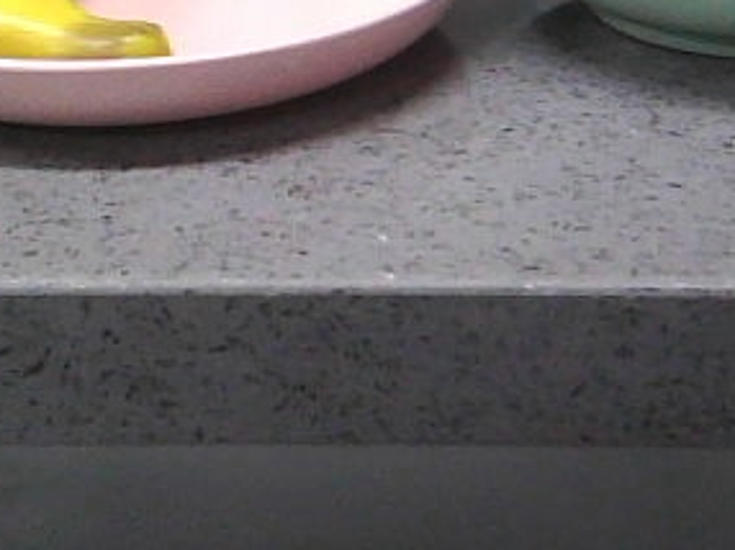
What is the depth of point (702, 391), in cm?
25.9
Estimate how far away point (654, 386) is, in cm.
25.9
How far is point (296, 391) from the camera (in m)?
0.261
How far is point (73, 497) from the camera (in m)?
0.295
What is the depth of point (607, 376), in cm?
25.8
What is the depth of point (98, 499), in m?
0.297
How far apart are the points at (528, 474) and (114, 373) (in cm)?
9.9
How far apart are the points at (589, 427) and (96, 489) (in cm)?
11.7
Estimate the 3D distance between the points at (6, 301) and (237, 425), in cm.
5.4
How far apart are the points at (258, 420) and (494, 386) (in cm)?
5.0
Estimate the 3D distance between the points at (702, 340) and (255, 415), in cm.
9.3
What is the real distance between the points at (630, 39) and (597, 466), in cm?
12.7
